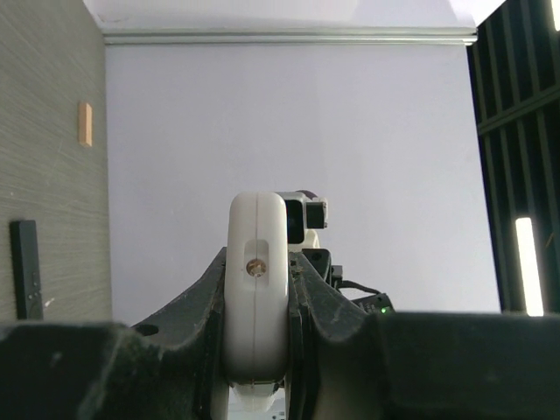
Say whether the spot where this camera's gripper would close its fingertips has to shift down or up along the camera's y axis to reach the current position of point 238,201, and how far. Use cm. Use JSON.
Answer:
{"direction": "up", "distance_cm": 2.1}

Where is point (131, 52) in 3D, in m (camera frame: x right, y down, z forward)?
(-0.352, -0.375, 0.883)

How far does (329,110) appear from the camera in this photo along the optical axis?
934 mm

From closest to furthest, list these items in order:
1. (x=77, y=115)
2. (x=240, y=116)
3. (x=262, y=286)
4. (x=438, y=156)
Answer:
1. (x=262, y=286)
2. (x=77, y=115)
3. (x=240, y=116)
4. (x=438, y=156)

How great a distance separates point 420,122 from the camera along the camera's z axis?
3.159ft

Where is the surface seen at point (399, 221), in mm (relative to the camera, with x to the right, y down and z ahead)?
(292, 29, 932)

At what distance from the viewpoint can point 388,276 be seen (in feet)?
3.01

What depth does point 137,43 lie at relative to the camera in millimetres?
883

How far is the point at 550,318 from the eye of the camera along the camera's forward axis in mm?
35

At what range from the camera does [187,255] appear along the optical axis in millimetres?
855

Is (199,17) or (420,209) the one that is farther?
(420,209)

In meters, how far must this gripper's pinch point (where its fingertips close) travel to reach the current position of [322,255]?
0.15

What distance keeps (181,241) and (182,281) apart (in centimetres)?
8.9

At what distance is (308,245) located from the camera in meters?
0.33

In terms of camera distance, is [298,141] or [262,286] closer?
[262,286]

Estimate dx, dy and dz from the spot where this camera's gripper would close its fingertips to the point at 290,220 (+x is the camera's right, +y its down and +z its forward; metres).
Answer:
(0.016, -0.009, 0.178)

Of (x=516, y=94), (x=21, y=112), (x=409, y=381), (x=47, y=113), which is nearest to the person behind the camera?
(x=409, y=381)

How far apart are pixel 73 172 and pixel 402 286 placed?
0.75 metres

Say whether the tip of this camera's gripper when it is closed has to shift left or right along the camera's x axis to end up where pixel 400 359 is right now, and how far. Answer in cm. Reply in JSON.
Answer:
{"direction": "right", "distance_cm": 1.8}

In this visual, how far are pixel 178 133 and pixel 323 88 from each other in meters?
0.37

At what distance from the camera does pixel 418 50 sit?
38.69 inches

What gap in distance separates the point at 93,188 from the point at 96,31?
350 millimetres

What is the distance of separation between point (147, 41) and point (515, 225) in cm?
244.5

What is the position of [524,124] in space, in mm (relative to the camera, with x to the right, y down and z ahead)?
(1512, -528, 2355)

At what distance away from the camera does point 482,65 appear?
2.68 metres

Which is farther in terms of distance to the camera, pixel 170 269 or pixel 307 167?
pixel 307 167

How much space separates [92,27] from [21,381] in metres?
0.90
